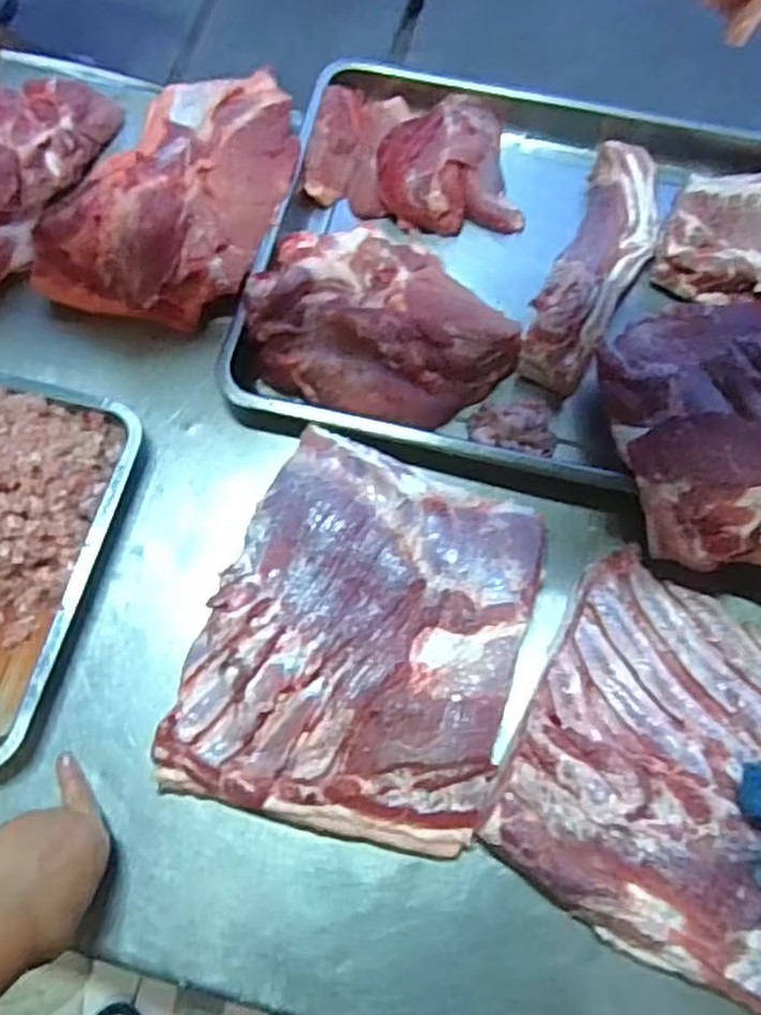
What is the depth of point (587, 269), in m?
0.669
